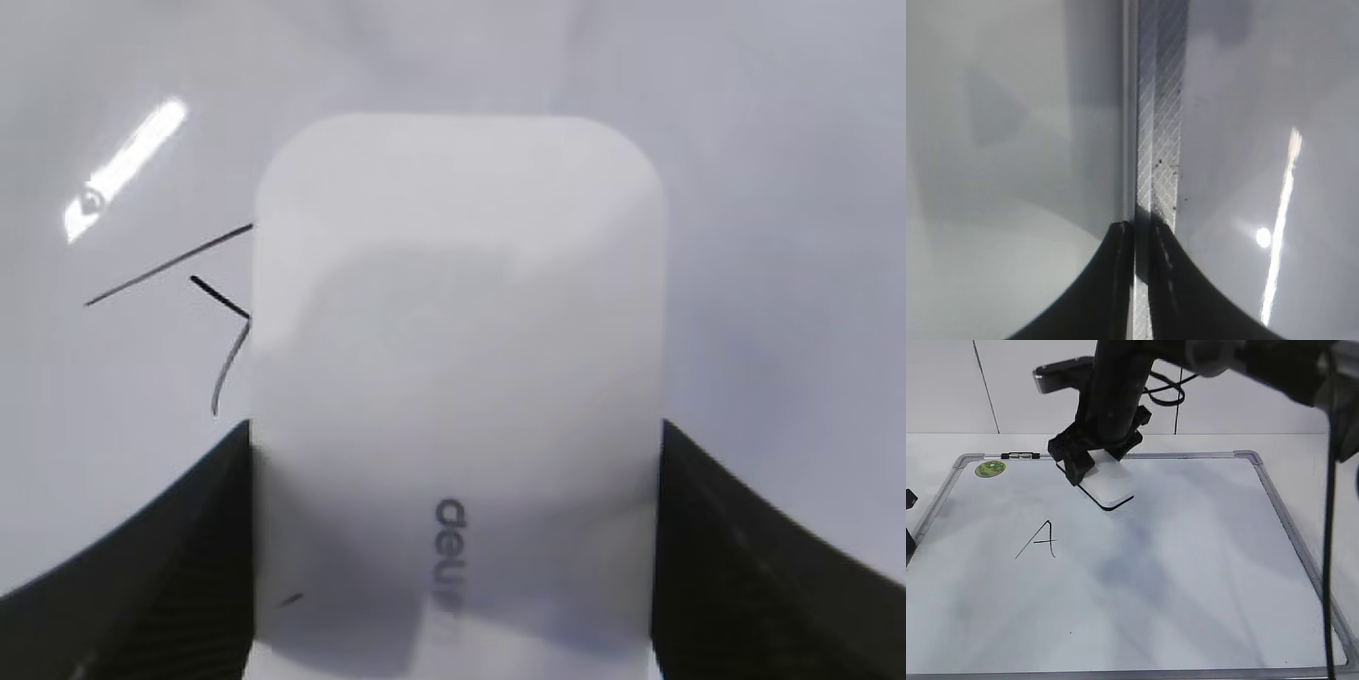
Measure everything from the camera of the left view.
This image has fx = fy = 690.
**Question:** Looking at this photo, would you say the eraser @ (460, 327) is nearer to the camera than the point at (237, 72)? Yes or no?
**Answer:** Yes

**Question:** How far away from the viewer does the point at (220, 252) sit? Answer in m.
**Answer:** 0.241

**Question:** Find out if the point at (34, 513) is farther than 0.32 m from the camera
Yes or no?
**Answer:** No

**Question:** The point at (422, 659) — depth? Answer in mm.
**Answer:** 103

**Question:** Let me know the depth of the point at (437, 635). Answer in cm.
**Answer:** 10.3

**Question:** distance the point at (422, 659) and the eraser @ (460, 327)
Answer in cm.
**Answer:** 5.0

